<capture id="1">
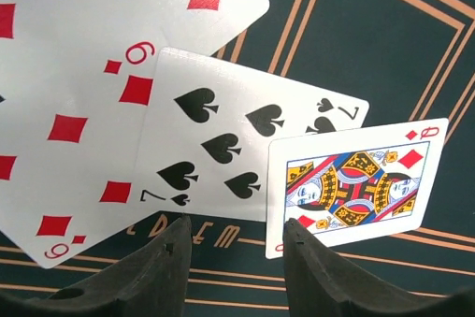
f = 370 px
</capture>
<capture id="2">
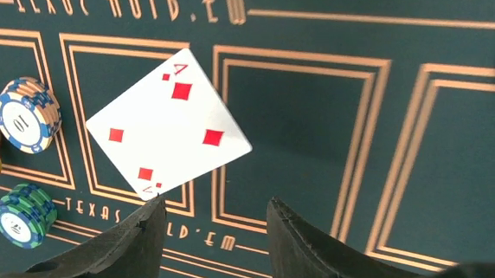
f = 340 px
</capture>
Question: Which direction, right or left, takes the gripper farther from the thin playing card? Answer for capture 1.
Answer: Left

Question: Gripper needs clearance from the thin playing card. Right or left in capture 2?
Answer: Right

